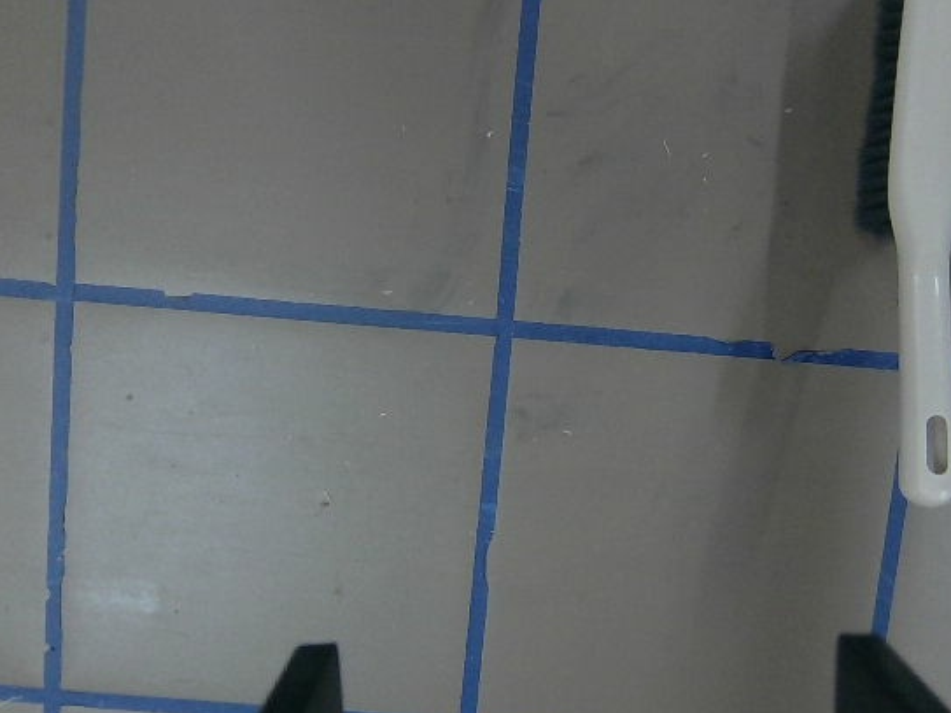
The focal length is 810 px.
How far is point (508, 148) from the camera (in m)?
0.444
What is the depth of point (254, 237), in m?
0.447
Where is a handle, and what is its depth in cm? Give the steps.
Pixel: (929, 428)
Endpoints: (926, 268), (929, 505)
Span in the image = √((929 - 926)² + (505 - 268)²) = 237 px
Actual span ≈ 11.4 cm
Depth = focal length · actual span / span in the image = 810 · 11.4 / 237 = 39.0 cm
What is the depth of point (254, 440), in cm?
46.1
